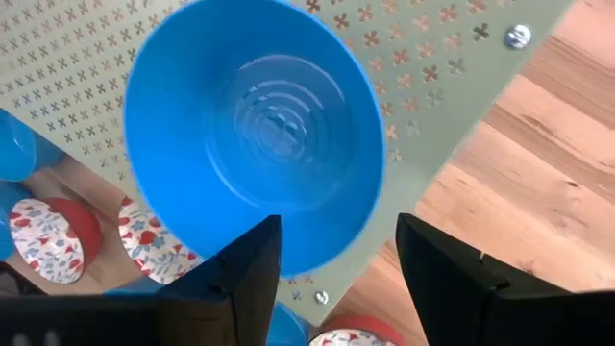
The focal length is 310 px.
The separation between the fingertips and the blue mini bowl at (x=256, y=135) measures 88 mm.
